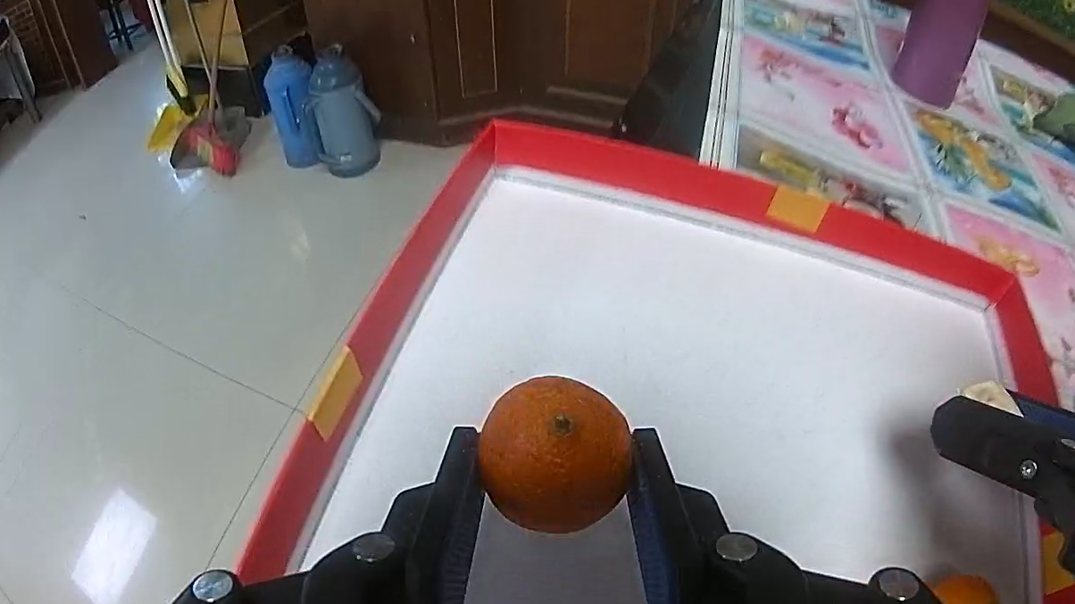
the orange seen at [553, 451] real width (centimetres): 3.1
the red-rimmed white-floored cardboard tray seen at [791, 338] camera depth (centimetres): 19.5
